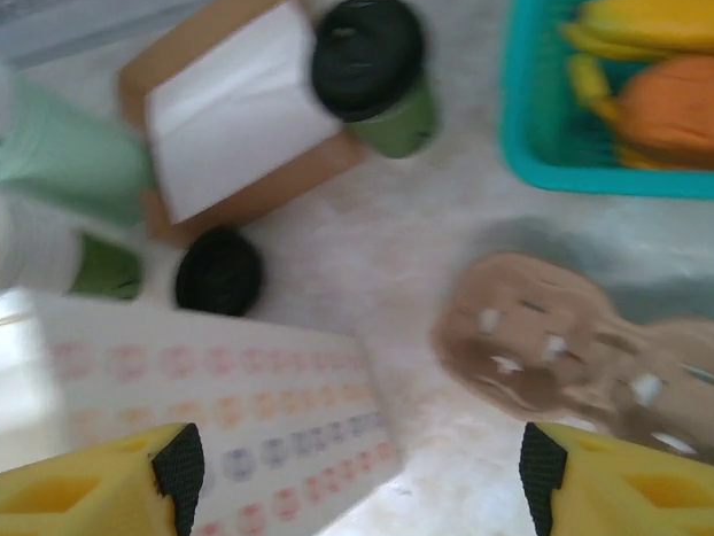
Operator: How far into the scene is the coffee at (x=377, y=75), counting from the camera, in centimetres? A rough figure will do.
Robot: 28cm
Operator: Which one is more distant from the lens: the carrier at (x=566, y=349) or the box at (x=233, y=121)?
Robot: the box
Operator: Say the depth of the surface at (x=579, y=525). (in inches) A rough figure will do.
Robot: 3in
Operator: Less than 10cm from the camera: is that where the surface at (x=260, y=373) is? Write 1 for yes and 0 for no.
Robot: 0
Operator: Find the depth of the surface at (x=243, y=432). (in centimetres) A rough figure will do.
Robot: 20cm
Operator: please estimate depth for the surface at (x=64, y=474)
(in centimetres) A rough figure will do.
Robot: 7cm
